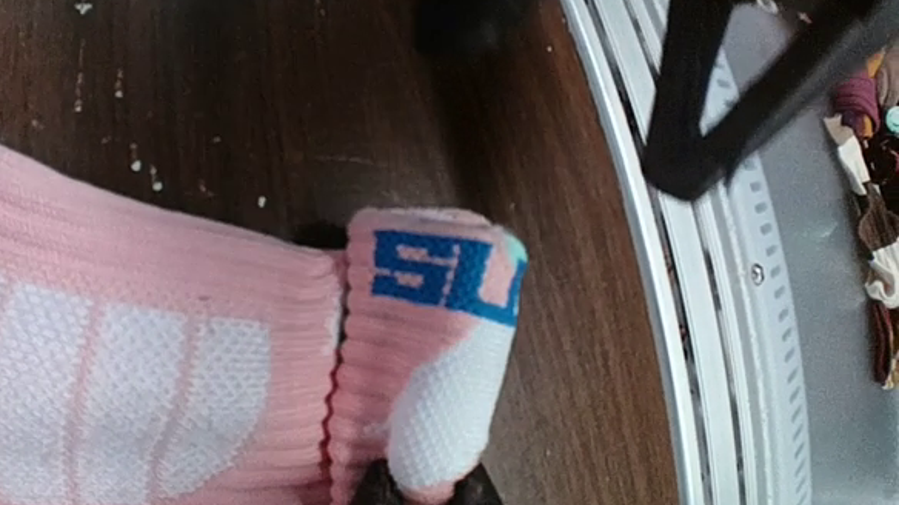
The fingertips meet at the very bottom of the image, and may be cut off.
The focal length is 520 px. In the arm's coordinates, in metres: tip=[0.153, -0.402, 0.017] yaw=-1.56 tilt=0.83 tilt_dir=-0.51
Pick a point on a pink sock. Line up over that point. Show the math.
Pink sock: at (123, 359)
Spot straight below the gripper: (425, 485)
Error right in the image ≈ -0.056 m
Error up in the image ≈ 0.024 m
Image right, in the arm's axes = (cos(yaw), sin(yaw)) = (cos(-1.56), sin(-1.56)) = (0.011, -1.000)
Image up, in the arm's axes = (-sin(yaw), cos(yaw)) = (1.000, 0.011)
Move = error right × image right + error up × image up = -0.056 × (0.011, -1.000) + 0.024 × (1.000, 0.011) = (0.023, 0.056) m
New position = tip + move = (0.153, -0.402) + (0.023, 0.056) = (0.176, -0.346) m
Distance to move = √(0.023² + 0.056²) = 0.061 m
Lined up before the move (within 0.02 m)? 0.061 ≥ 0.02, so no
